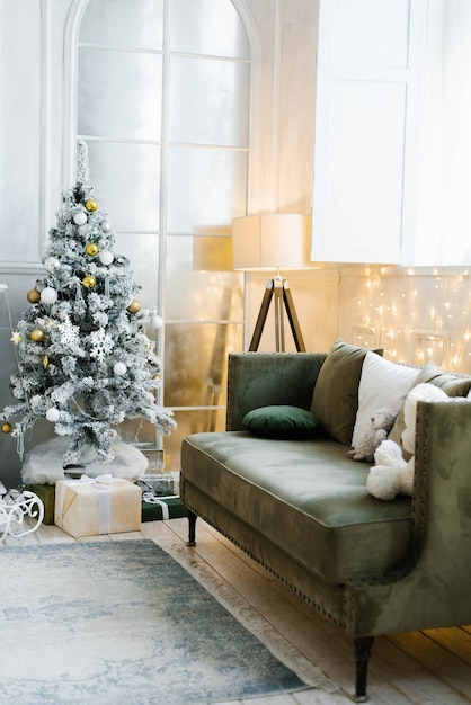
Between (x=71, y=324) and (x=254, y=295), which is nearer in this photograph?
(x=71, y=324)

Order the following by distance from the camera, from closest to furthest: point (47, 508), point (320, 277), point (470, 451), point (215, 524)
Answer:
point (470, 451) → point (215, 524) → point (47, 508) → point (320, 277)

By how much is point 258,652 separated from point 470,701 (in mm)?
629

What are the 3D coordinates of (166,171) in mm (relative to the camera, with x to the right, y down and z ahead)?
(-381, -995, 5324)

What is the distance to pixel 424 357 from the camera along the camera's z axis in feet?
14.8

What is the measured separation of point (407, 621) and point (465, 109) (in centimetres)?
280

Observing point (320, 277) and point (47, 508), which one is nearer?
point (47, 508)

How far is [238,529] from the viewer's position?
346 centimetres

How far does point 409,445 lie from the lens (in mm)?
2973

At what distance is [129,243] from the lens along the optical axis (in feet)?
17.3

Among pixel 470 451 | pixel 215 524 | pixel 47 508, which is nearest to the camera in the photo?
pixel 470 451

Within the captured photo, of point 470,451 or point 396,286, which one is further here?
point 396,286

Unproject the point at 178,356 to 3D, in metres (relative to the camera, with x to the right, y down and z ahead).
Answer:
(-0.32, 0.02, 5.42)

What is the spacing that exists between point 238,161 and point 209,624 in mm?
3080

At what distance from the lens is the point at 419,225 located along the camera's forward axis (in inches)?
190

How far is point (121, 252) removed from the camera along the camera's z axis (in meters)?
5.25

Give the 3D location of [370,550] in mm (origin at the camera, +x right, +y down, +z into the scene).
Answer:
(367, 539, 2641)

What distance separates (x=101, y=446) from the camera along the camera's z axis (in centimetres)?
454

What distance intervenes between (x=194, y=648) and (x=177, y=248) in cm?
288

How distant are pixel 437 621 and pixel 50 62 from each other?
3558 millimetres

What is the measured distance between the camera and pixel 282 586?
11.7ft

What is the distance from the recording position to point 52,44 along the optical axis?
5.00 meters

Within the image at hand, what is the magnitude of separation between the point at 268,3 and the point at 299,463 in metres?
3.09
